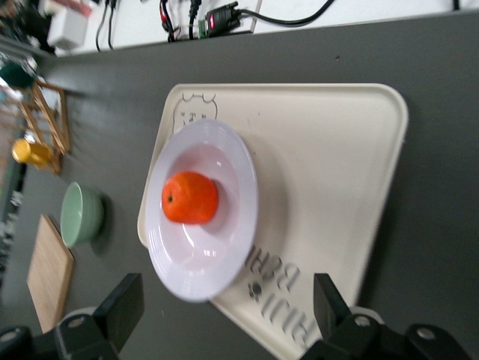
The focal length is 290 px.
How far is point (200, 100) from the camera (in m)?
0.436
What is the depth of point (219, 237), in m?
0.363
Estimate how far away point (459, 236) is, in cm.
20.4
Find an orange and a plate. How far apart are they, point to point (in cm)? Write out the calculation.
Orange: at (188, 194), depth ≈ 33.7 cm
Plate: at (197, 259), depth ≈ 37.2 cm
Difference in the image plane ≈ 8.5 cm
Depth difference = 37.2 − 33.7 = 3.5 cm
Straight-line distance = √(difference in the image plane² + depth difference²) = √(8.5² + 3.5²) = 9.2 cm
